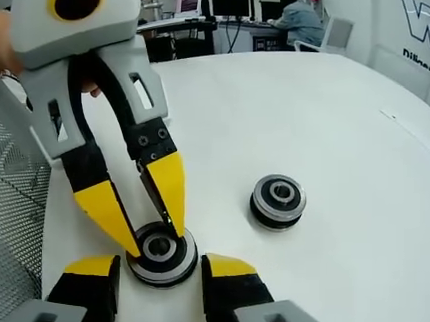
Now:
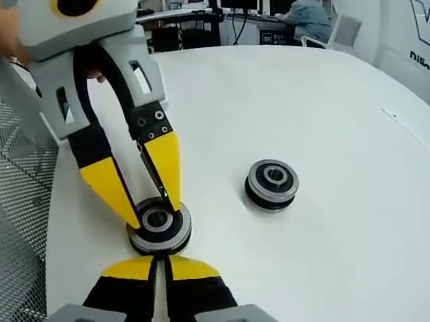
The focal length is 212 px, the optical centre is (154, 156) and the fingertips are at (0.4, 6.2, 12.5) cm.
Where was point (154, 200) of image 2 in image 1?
[155, 225]
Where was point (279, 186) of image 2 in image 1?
[286, 204]
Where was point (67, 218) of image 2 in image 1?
[63, 243]
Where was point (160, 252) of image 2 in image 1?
[163, 283]
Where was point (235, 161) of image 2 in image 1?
[238, 177]
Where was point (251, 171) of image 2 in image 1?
[256, 188]
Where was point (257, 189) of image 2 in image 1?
[263, 208]
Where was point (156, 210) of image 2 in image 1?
[158, 236]
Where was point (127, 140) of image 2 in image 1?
[126, 161]
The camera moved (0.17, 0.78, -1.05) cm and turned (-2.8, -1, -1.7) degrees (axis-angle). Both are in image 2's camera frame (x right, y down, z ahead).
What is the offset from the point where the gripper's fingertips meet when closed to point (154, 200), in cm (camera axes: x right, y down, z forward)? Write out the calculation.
In image 1: (155, 225)
Lens distortion: too large to triangulate
Depth by eye ≈ 14.2 cm
Right of the camera = (x - centre x) × depth / focal length = (154 - 154) × 14.2 / 212 = 0.0 cm
Down from the camera = (y - centre y) × depth / focal length = (200 - 156) × 14.2 / 212 = 2.9 cm
From the fingertips = (right, down, depth) - fingertips = (0.0, 2.9, 14.2) - (0.4, 6.2, 12.5) = (-0.4, -3.3, 1.7) cm
Between the fingers? no
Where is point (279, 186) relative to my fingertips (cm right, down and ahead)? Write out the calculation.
In image 1: (286, 204)
Lens distortion: too large to triangulate
Depth by eye ≈ 13.2 cm
Right of the camera ≈ 8.9 cm
Down from the camera ≈ 2.1 cm
From the fingertips = (right, down, depth) - fingertips = (8.9, 2.1, 13.2) - (0.4, 6.2, 12.5) = (8.5, -4.1, 0.7) cm
Between the fingers? no
